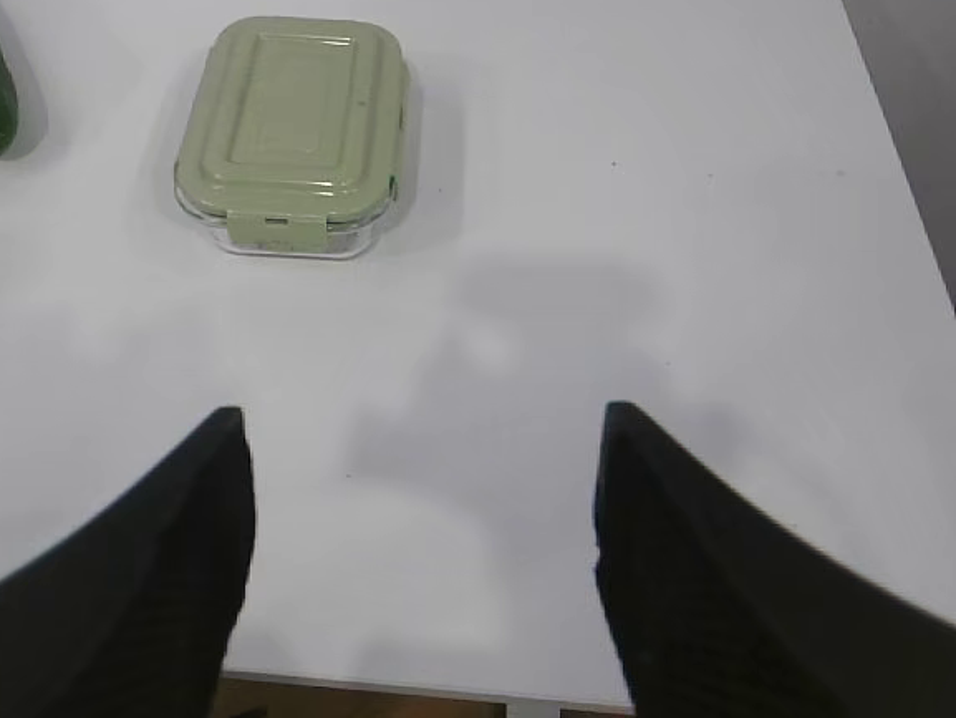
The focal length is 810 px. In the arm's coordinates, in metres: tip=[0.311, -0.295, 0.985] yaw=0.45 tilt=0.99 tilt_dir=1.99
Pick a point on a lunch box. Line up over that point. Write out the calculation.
Lunch box: at (289, 131)
Spot straight below the gripper: (382, 673)
Gap right in the picture ≈ -0.049 m
Gap up in the picture ≈ 0.230 m
Picture right, in the arm's axes = (cos(yaw), sin(yaw)) = (cos(0.45), sin(0.45)) = (0.900, 0.435)
Picture up, in the arm's axes = (-sin(yaw), cos(yaw)) = (-0.435, 0.900)
Move = gap right × picture right + gap up × picture up = -0.049 × (0.900, 0.435) + 0.230 × (-0.435, 0.900) = (-0.144, 0.186) m
New position = tip + move = (0.311, -0.295) + (-0.144, 0.186) = (0.167, -0.109) m
Distance to move = √((-0.144)² + 0.186²) = 0.235 m
Lined up before moving (within 0.02 m)? 0.235 ≥ 0.02, so no
